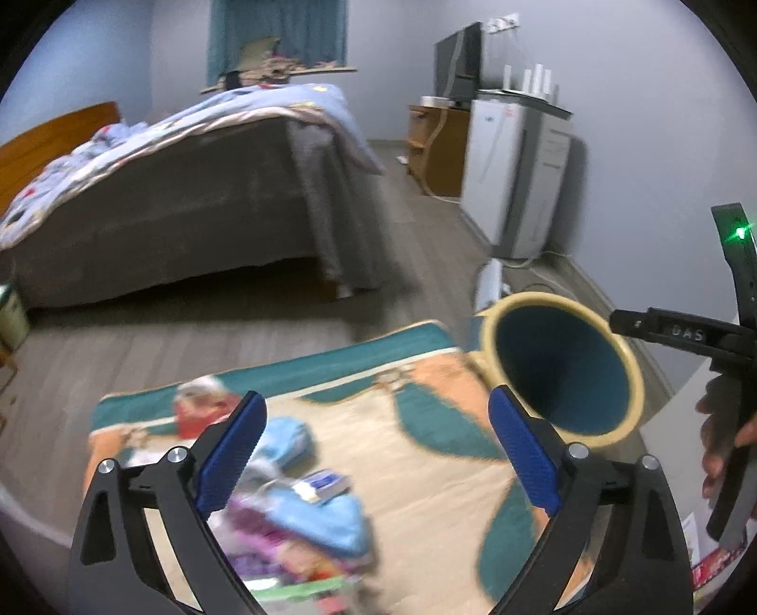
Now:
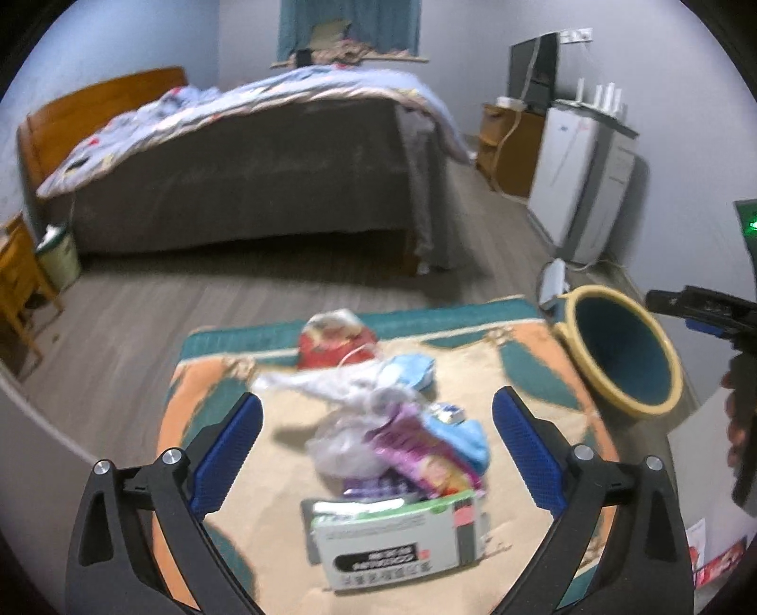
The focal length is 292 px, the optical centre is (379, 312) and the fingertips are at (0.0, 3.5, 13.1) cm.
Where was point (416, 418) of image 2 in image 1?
[255, 508]
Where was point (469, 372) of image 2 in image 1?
[356, 428]
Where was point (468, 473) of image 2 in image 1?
[337, 558]
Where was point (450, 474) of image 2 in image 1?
[319, 558]
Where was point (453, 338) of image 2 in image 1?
[338, 389]
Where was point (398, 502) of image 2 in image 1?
[269, 582]
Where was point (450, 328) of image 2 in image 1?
[333, 378]
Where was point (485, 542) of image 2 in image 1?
out of view
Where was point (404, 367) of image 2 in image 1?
[272, 435]
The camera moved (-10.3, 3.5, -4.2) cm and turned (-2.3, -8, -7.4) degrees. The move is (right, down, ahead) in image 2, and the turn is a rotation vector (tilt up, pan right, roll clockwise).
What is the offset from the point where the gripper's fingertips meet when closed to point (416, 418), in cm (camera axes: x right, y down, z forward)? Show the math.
Same point in image 1: (255, 508)
Lens distortion: too large to triangulate
Estimated depth ≈ 20.5 cm
Right of the camera ≈ 2.8 cm
Down from the camera ≈ 7.8 cm
Offset = (right, down, depth) − fingertips = (2.8, 7.8, 20.5) − (0.0, 3.5, 13.1) = (2.8, 4.3, 7.4) cm
Would closing now pinch that exact spot? no
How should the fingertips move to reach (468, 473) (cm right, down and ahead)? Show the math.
Same point in image 1: (337, 558)
Lens distortion: too large to triangulate
Estimated depth ≈ 20.3 cm
Right of the camera ≈ 7.3 cm
Down from the camera ≈ 13.0 cm
Offset = (right, down, depth) − fingertips = (7.3, 13.0, 20.3) − (0.0, 3.5, 13.1) = (7.3, 9.5, 7.2) cm
Would closing now pinch that exact spot? no
